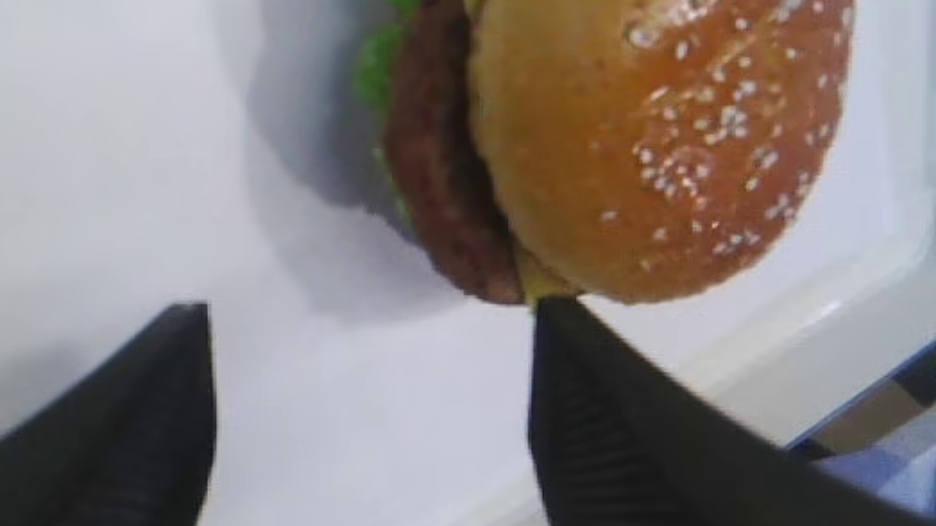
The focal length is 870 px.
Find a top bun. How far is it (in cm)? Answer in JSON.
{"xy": [663, 36], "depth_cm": 14.5}
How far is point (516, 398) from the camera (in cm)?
25.5
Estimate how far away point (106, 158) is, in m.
0.18
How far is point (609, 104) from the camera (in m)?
0.15
